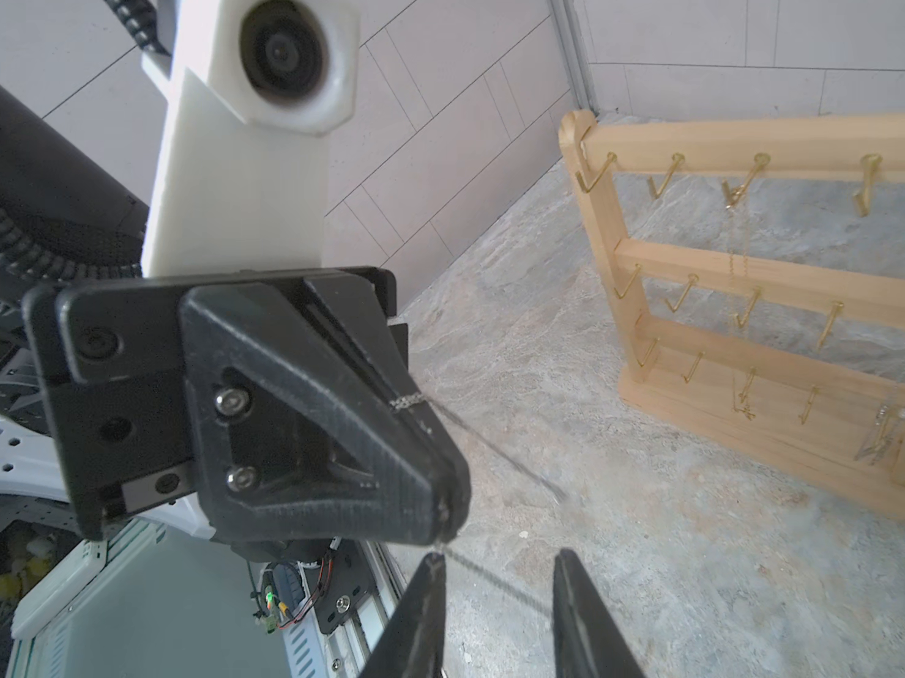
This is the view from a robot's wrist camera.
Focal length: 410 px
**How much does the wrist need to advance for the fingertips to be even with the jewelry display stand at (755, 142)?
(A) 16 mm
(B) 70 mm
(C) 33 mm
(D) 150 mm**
D

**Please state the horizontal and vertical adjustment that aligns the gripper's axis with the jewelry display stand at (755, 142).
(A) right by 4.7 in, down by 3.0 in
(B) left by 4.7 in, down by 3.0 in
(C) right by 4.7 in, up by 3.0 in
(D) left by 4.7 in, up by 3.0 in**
C

